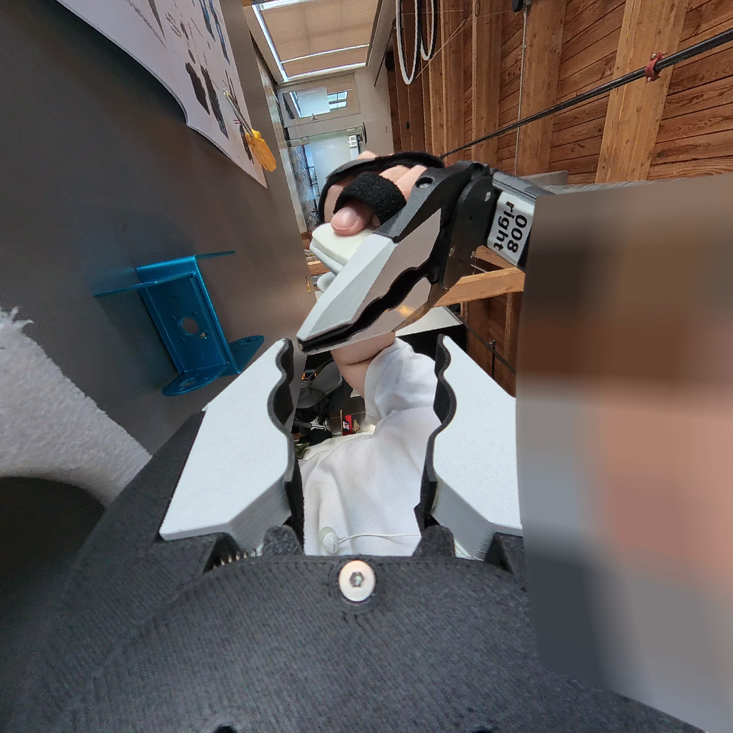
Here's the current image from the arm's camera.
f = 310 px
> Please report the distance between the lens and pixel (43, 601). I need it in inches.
Maybe 3 in.
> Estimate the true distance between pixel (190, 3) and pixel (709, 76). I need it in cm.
I get 300 cm.
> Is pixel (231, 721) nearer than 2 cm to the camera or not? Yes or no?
No.
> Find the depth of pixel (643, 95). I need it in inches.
80 in, roughly.
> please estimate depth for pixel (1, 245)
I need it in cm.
It's roughly 8 cm from the lens.
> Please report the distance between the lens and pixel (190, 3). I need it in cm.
24 cm.
